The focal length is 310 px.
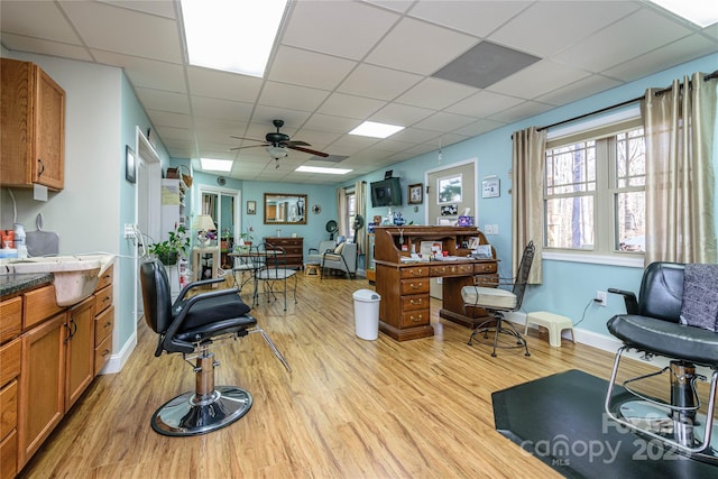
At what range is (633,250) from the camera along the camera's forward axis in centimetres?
293

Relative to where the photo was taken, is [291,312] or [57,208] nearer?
[57,208]

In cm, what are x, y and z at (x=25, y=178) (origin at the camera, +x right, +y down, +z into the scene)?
(-215, -39, 202)

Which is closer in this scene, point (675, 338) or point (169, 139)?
point (675, 338)

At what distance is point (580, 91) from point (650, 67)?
1.72 ft

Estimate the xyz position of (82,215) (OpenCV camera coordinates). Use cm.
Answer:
(-215, -18, 244)

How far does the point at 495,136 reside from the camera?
4230 millimetres

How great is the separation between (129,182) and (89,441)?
2033 mm

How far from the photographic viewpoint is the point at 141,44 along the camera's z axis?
2271mm

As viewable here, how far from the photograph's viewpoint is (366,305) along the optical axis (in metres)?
3.32

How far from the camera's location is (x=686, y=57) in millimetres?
2473

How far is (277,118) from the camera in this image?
384 cm

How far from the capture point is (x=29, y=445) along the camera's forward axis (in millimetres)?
1384

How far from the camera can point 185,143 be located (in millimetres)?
4918

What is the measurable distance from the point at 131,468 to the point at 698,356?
9.23ft

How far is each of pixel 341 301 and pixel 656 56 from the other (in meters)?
4.45

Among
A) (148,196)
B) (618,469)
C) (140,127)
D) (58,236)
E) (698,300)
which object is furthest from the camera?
(148,196)

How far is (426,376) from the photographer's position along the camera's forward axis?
252 cm

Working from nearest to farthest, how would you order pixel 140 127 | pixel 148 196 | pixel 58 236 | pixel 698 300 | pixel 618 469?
1. pixel 618 469
2. pixel 698 300
3. pixel 58 236
4. pixel 140 127
5. pixel 148 196

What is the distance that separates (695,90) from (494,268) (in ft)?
7.65

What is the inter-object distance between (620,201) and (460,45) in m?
2.22

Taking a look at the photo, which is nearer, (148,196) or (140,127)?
(140,127)

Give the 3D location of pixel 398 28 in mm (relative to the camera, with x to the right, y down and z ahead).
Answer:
(270, -1428, 2125)
